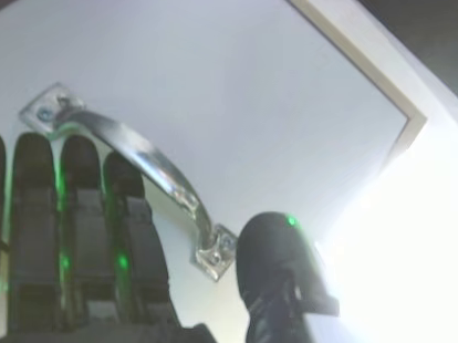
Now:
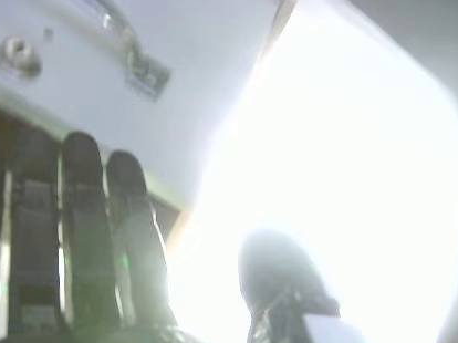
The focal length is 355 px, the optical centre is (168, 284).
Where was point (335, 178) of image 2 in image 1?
[418, 297]
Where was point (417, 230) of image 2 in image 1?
out of view
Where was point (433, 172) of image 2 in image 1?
out of view
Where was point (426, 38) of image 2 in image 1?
out of view
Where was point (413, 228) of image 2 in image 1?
out of view
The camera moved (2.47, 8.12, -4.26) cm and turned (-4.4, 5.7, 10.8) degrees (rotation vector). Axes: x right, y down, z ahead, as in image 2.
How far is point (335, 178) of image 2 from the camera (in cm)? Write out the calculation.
In image 1: (418, 297)
Lens distortion: too large to triangulate
Depth ~ 51.2 cm
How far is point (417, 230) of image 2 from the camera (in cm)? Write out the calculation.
In image 1: out of view, so can't triangulate
Depth ~ 54.1 cm
